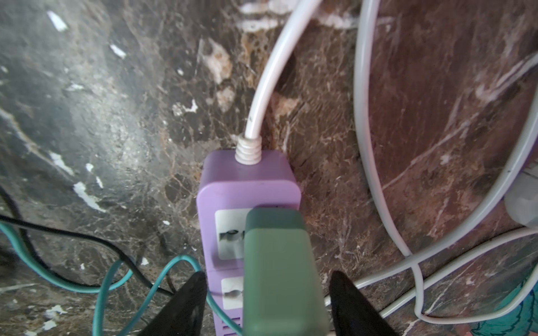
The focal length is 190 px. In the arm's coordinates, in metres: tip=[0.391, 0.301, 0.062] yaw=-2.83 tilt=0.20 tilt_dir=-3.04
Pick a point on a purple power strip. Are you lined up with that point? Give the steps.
Purple power strip: pixel (238, 187)
Going straight down, the gripper lands at: (255, 216)
Offset right in the picture ≈ -0.011 m
Offset up in the picture ≈ 0.044 m
Picture right, in the arm's axes = (cos(yaw), sin(yaw)) = (cos(-2.83), sin(-2.83)) = (-0.952, -0.307)
Picture up, in the arm's axes = (-sin(yaw), cos(yaw)) = (0.307, -0.952)
Move = offset right × picture right + offset up × picture up = -0.011 × (-0.952, -0.307) + 0.044 × (0.307, -0.952) = (0.024, -0.039) m
Target = tip + move = (0.391, 0.301) + (0.024, -0.039) = (0.415, 0.262) m
Length of the move = √(0.024² + (-0.039)²) = 0.046 m
Lined up (within 0.02 m)? 0.046 ≥ 0.02, so no
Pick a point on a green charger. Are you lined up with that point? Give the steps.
Green charger: pixel (282, 294)
Going straight down, the gripper lands at: (255, 216)
Offset right in the picture ≈ 0.000 m
Offset up in the picture ≈ 0.033 m (as if seen from straight overhead; perspective puts the point's pixel below the landing spot)
Picture right, in the arm's axes = (cos(yaw), sin(yaw)) = (cos(-2.83), sin(-2.83)) = (-0.952, -0.307)
Picture up, in the arm's axes = (-sin(yaw), cos(yaw)) = (0.307, -0.952)
Move = offset right × picture right + offset up × picture up = 0.000 × (-0.952, -0.307) + 0.033 × (0.307, -0.952) = (0.010, -0.031) m
Target = tip + move = (0.391, 0.301) + (0.010, -0.031) = (0.401, 0.270) m
Length of the move = √(0.010² + (-0.031)²) = 0.033 m
Lined up (within 0.02 m)? 0.033 ≥ 0.02, so no
